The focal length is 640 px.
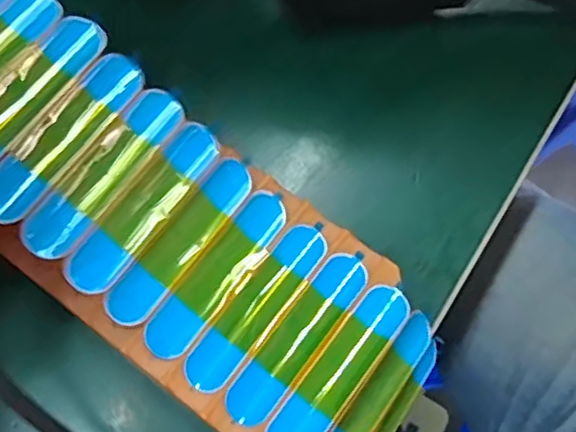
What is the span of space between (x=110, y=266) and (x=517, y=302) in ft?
1.15

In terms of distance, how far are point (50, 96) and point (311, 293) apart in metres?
0.10

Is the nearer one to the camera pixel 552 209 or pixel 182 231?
pixel 182 231

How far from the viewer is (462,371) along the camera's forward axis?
1.591ft

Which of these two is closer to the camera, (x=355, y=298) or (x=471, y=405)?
(x=355, y=298)

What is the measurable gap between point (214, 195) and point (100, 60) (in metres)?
0.05

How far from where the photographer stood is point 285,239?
0.679ft

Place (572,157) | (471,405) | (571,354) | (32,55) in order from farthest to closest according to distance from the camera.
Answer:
(572,157) > (471,405) > (571,354) > (32,55)

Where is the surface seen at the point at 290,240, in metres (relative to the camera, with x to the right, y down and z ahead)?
(0.000, 0.008, 0.207)

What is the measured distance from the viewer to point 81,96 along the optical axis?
0.613 ft

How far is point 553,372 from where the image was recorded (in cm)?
42.8

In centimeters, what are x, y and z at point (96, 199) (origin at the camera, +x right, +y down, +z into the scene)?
(-5.6, -0.5, 18.3)

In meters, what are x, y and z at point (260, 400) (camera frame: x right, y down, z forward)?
(-0.008, 0.054, 0.187)

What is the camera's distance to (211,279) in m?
0.20

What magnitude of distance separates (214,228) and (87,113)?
51 millimetres

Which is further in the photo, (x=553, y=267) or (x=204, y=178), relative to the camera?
(x=553, y=267)

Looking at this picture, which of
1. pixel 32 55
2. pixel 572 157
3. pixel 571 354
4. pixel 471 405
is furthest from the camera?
pixel 572 157

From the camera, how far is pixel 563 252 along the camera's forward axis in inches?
18.28

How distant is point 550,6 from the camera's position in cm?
26.4

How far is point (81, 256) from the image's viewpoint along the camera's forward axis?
0.18 metres

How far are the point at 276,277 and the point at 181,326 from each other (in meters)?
0.03

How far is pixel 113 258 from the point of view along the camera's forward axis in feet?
0.60

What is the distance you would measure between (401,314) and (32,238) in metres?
0.11
